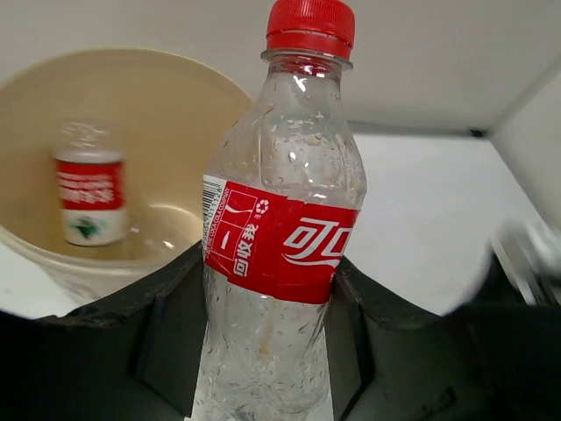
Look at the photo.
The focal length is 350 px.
* **straight-line distance the point at x=217, y=310 to the point at x=181, y=318 (millimeters):** 23
* **the point at x=424, y=382 z distance from camera (millimeters):** 45
* **farther from camera (the point at x=254, y=67 vs the point at x=151, y=405):** point at x=254, y=67
